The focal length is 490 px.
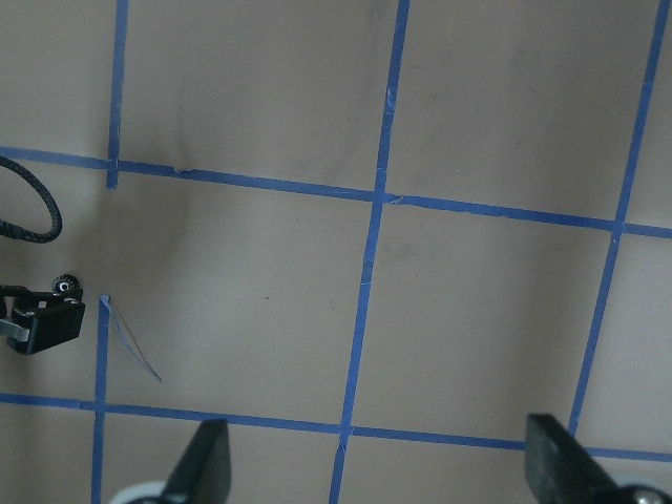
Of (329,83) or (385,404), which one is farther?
(385,404)

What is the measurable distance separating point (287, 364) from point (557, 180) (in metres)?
0.317

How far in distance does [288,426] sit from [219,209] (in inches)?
9.09

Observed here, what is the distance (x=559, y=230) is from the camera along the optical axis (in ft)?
1.556

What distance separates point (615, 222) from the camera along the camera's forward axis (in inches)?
18.71

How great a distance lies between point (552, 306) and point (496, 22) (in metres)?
0.275

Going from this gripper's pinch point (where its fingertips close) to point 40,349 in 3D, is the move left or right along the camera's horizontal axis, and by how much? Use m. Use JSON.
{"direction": "left", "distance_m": 0.219}

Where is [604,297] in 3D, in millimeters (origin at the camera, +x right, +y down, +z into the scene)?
(267, 46, 489)

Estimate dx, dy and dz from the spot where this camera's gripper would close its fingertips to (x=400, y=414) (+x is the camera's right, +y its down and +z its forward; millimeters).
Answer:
(52, 109, 343)

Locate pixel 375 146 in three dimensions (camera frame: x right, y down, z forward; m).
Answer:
(0.034, -0.098, 0.452)

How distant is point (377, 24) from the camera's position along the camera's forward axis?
433mm

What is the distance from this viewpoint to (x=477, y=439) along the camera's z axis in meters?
0.512

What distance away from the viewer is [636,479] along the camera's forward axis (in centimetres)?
52.8

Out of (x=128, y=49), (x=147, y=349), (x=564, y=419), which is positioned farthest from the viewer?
(x=564, y=419)

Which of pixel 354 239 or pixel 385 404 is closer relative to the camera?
pixel 354 239

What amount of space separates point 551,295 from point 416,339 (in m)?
0.142

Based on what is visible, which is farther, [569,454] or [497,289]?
[497,289]

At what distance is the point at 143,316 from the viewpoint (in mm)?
472

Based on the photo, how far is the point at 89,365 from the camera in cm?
47.9

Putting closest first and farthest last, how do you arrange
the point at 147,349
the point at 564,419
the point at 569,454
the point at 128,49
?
the point at 569,454 → the point at 128,49 → the point at 147,349 → the point at 564,419

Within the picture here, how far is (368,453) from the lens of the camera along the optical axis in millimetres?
509

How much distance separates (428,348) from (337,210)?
16.6 centimetres

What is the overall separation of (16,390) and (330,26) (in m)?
0.461

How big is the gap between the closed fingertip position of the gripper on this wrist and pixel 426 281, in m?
0.328

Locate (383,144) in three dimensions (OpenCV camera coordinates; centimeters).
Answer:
(4.2, -10.0, 45.2)

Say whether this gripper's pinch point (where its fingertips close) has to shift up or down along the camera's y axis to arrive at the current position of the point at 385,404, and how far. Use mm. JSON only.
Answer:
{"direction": "down", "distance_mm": 99}

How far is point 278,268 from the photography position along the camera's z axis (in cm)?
46.9
